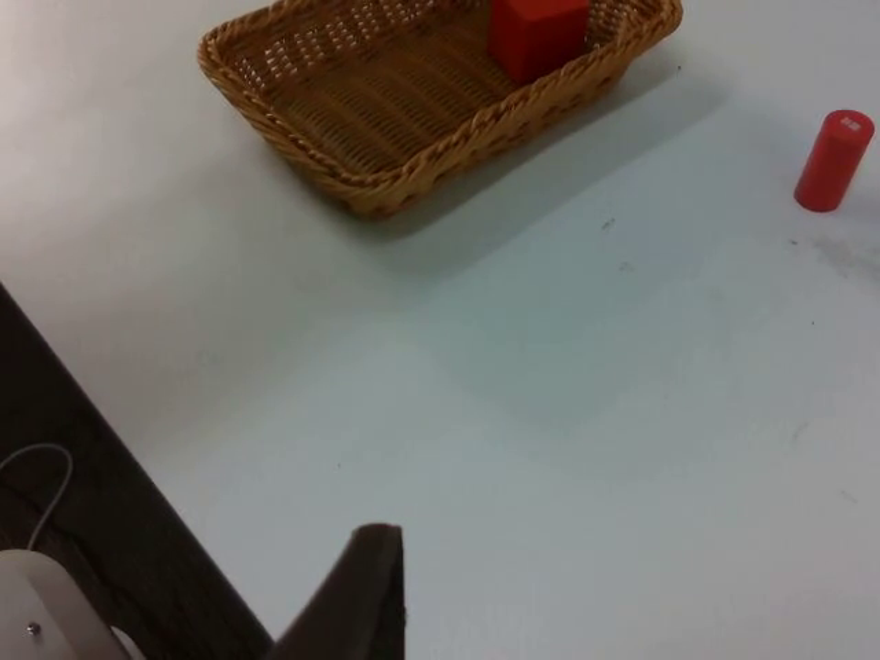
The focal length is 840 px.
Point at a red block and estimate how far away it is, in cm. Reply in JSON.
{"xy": [536, 35], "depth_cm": 56.5}
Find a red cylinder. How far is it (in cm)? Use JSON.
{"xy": [847, 131], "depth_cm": 49.9}
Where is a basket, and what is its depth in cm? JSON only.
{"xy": [382, 96], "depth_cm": 59.7}
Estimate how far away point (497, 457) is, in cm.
43.8
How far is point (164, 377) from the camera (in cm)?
47.2
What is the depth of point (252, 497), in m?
0.43
